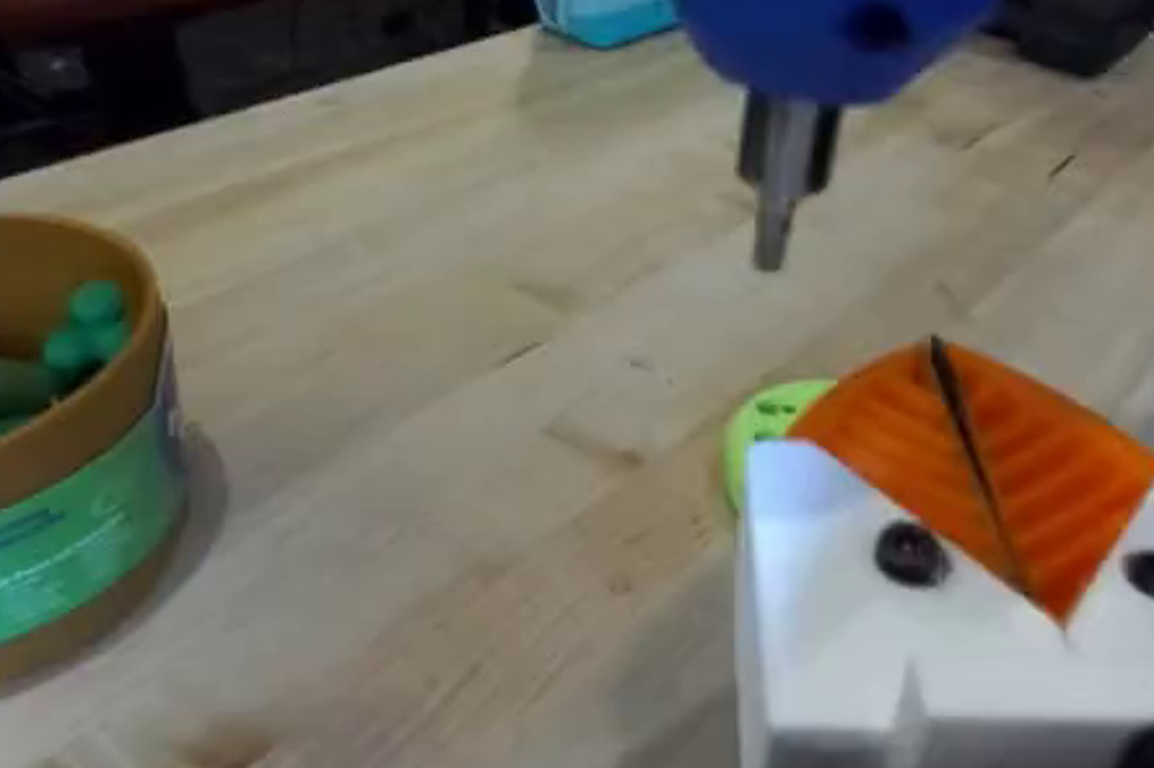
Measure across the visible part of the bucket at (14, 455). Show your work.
Physical size ≈ 15.1 cm
Edge pixels: (35, 219), (35, 670)
Apparent size = 670 − 219 = 451 px
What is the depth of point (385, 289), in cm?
46.8
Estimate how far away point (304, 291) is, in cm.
46.1
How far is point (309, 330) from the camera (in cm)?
43.8
